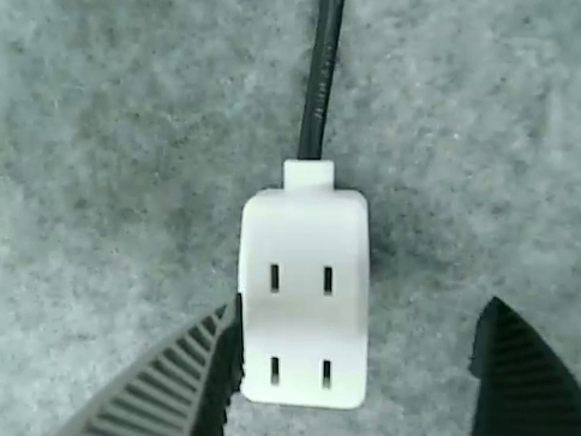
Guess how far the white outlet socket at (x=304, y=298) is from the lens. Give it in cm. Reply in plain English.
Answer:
Measured from the camera, the white outlet socket at (x=304, y=298) is 12.3 cm away.
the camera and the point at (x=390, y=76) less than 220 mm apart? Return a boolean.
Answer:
true
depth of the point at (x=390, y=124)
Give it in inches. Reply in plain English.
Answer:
The point at (x=390, y=124) lies at roughly 5.1 in from the camera.
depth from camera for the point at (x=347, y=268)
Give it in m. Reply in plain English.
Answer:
Seen from the camera, the point at (x=347, y=268) lies at a depth of 0.121 m.
